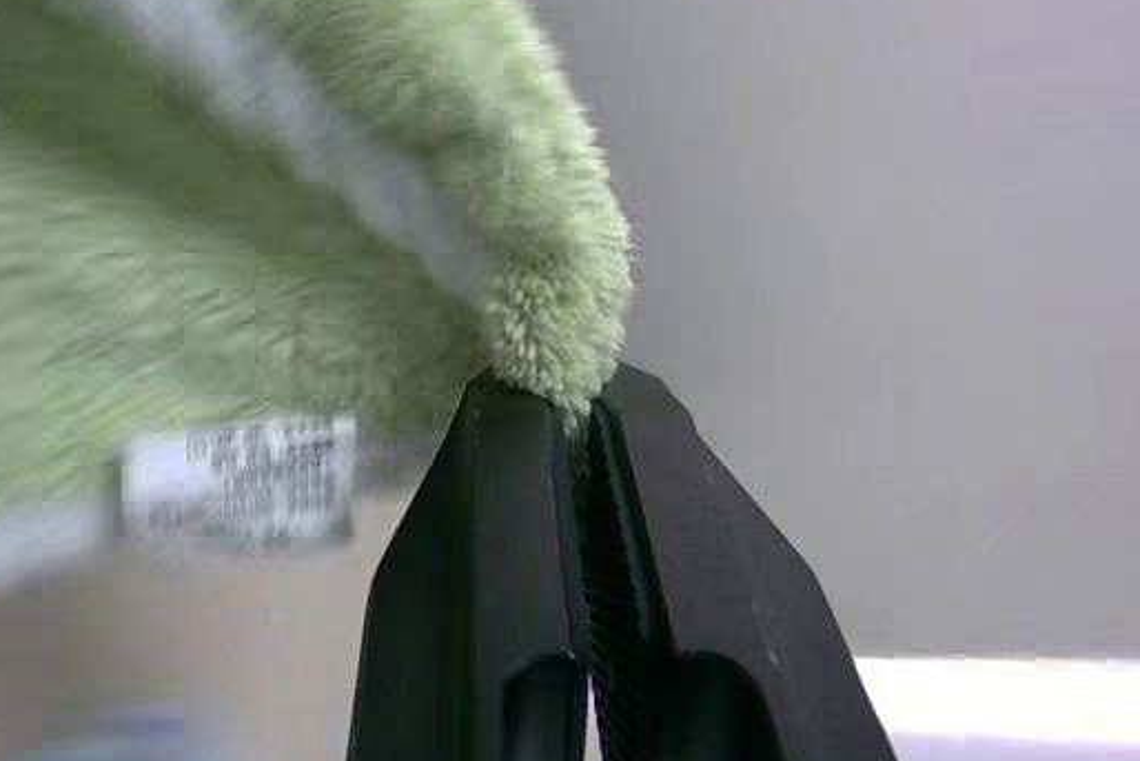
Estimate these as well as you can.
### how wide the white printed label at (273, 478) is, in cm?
1.2

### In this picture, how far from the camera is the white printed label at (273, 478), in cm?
9.2

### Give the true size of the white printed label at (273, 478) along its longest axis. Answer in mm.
23

